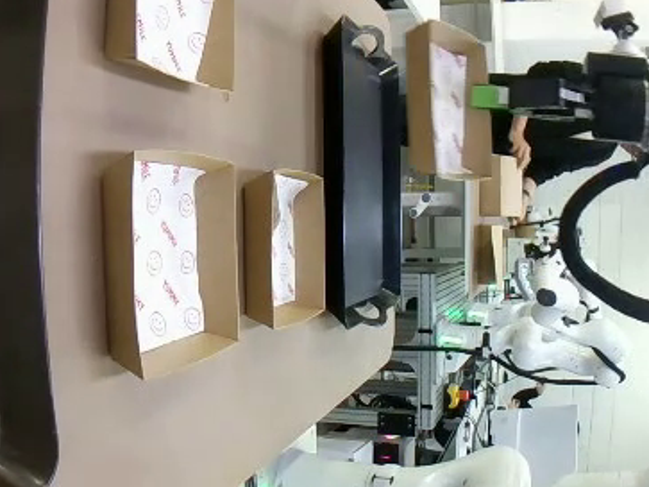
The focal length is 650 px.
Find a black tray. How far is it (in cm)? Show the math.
Position in the image: (376, 224)
Endpoints: (361, 27), (365, 322)
Size in pixels = sqrt((365 - 361)^2 + (322 - 27)^2) = 295 px
Physical size: about 41.7 cm
Distance from the camera = focal length * physical size / size in pixels = 650 * 41.7 / 295 = 91.9 cm
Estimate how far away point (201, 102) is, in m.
0.502
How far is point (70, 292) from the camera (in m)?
0.366
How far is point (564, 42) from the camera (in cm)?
382.0
